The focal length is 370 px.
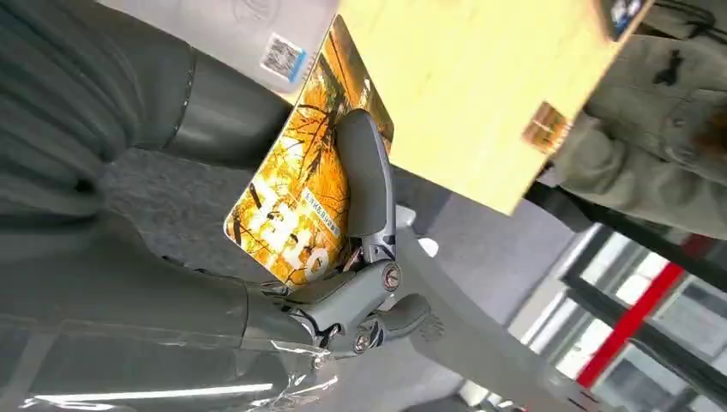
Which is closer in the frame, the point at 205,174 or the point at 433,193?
the point at 205,174

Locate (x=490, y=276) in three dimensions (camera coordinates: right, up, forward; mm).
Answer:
(859, -463, 2516)

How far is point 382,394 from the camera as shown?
8.022 ft

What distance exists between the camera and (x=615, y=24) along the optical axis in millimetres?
460

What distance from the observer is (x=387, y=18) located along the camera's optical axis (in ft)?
0.988

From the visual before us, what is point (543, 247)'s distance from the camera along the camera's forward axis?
2.766 m

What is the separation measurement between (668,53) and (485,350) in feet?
2.705

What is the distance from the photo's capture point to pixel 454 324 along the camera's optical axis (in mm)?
1154

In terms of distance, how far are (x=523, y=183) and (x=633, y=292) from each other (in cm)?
332.3

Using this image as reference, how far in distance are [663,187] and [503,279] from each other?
7.028 feet

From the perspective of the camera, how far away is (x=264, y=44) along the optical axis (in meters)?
0.232

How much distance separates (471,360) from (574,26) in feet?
3.065

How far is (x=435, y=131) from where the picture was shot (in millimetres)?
401

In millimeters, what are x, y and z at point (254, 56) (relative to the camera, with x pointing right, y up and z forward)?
(-69, 96, 232)

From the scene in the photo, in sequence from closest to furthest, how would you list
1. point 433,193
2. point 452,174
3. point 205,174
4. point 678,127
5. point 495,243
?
1. point 452,174
2. point 678,127
3. point 205,174
4. point 433,193
5. point 495,243

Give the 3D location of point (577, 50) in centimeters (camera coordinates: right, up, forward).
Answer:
(27.2, 20.2, 46.9)

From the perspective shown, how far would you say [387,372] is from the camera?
2.306 metres

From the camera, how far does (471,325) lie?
1.126 meters

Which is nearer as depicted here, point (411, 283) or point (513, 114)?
point (513, 114)

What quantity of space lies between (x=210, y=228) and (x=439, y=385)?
8.267ft

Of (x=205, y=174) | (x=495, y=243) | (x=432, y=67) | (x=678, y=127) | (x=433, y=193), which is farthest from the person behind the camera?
(x=495, y=243)

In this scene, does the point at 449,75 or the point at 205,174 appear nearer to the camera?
the point at 449,75

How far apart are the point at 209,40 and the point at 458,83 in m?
0.254
